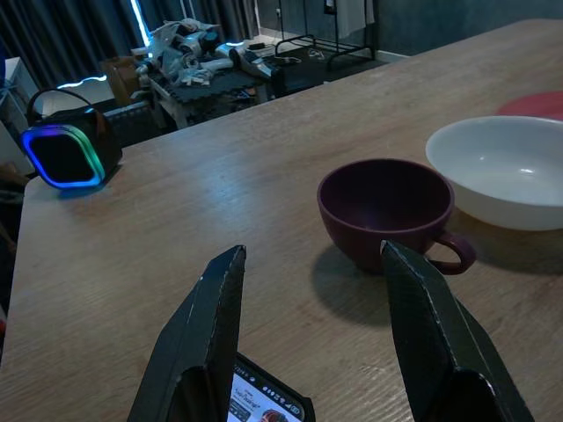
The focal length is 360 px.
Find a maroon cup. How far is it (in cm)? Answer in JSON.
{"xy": [374, 201], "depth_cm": 30.5}
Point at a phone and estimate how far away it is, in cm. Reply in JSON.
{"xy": [260, 399], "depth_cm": 20.1}
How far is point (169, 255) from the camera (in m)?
0.33
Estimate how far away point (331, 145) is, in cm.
46.4
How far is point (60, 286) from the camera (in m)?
0.32
